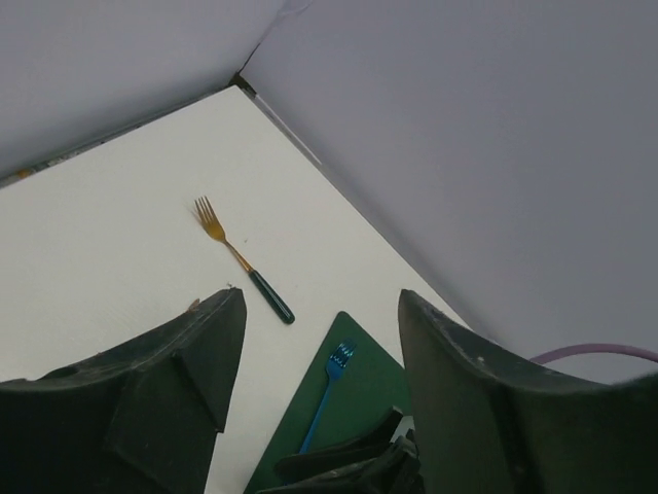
Operator: What's the camera depth reading for the surface at (x=26, y=462)?
Robot: 5.2 centimetres
Operator: How far is the surface at (x=125, y=159) from me, looking through this camera?
Robot: 47.0 centimetres
Operator: which one is more distant the surface at (x=224, y=473) or the surface at (x=622, y=270)
Robot: The surface at (x=622, y=270)
Operator: How much greater is the camera distance to the surface at (x=425, y=214) than to the surface at (x=594, y=51)?
Robot: 23.4 centimetres
Operator: Find the real distance, not the image one, between the surface at (x=594, y=51) and the surface at (x=425, y=214).
Robot: 34.1 centimetres
Operator: i need the depth for the surface at (x=84, y=246)
Robot: 39.1 centimetres
